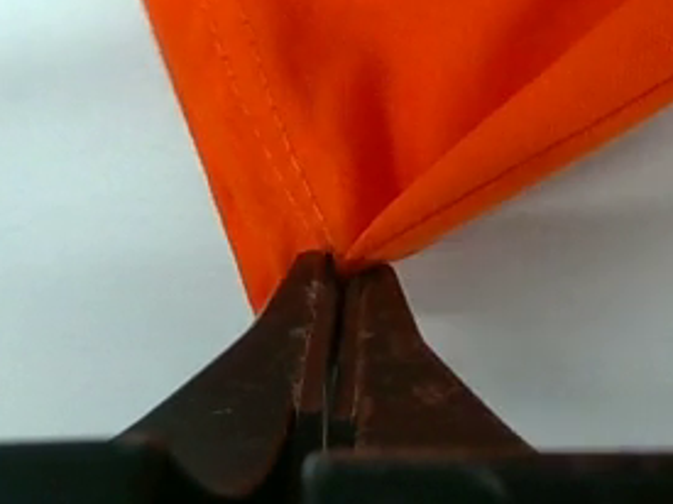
Operator: camera to point x=64, y=221 distance pls
Report lengths in millimeters. Reply in plain English.
Robot: Point x=64, y=221 lies at roughly 204mm from the camera.
Operator: camera to point x=405, y=45 distance pls
Report lengths in millimeters. Reply in plain English.
Robot: Point x=405, y=45 lies at roughly 162mm from the camera.
Operator: camera to point x=539, y=497 distance pls
Report lengths in millimeters. Reply in plain English.
Robot: Point x=539, y=497 lies at roughly 34mm from the camera.
Operator: camera to point x=245, y=387 distance pls
Report lengths in millimeters. Reply in plain English.
Robot: Point x=245, y=387 lies at roughly 96mm from the camera.
Operator: camera to point x=603, y=250 distance pls
Report lengths in millimeters. Reply in plain English.
Robot: Point x=603, y=250 lies at roughly 168mm from the camera.
